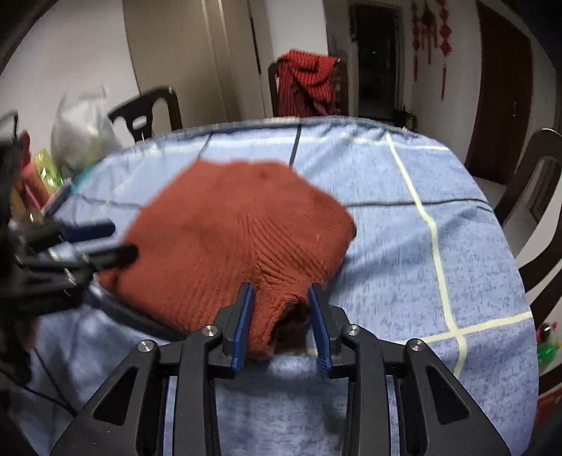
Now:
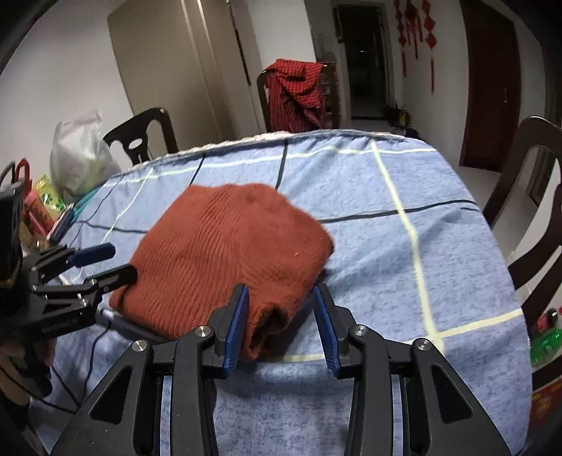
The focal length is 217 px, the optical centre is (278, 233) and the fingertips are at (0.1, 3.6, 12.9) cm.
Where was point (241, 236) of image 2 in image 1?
[254, 213]
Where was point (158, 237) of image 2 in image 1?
[159, 212]
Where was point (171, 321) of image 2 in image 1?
[170, 305]
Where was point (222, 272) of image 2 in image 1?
[233, 251]
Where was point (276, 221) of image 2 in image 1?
[293, 200]
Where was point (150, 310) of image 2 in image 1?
[147, 291]
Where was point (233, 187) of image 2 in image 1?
[243, 164]
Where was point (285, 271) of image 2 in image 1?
[305, 256]
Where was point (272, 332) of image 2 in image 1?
[290, 327]
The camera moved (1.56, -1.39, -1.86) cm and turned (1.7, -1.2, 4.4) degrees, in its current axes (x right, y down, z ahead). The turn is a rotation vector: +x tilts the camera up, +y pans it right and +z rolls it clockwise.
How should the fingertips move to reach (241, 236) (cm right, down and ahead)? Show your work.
Same point in image 1: (254, 213)
Lens distortion: small
With the camera's turn undone = (254, 213) rotated by (-1.7, 1.2, -4.4) degrees = (257, 221)
Disparity in x = 257 - 241 = 16 px
Pixels from centre = 257 - 278 = -21 px
Depth = (focal length · move right - pixels from centre · move ahead) / disparity = (217 · 1.56 - (-21) · (-1.86)) / 16 = (338.52 - 39.06) / 16 = 299.46 / 16 = 18.7 cm
Right of the camera = (x - centre x) · depth / focal length = (241 - 278) · 18.7 / 217 = -3.2 cm
Down from the camera = (y - centre y) · depth / focal length = (236 - 233) · 18.7 / 217 = 0.3 cm
From the fingertips = (right, down, depth) - fingertips = (-3.2, 0.3, 18.7) - (0.1, 3.6, 12.9) = (-3.3, -3.3, 5.8) cm
Would closing now pinch that exact spot? no
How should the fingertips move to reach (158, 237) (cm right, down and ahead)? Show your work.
Same point in image 1: (159, 212)
Lens distortion: too large to triangulate
Depth by eye ≈ 19.6 cm
Right of the camera ≈ -12.2 cm
Down from the camera ≈ 0.4 cm
From the fingertips = (right, down, depth) - fingertips = (-12.2, 0.4, 19.6) - (0.1, 3.6, 12.9) = (-12.3, -3.2, 6.7) cm
Would closing now pinch that exact spot? no
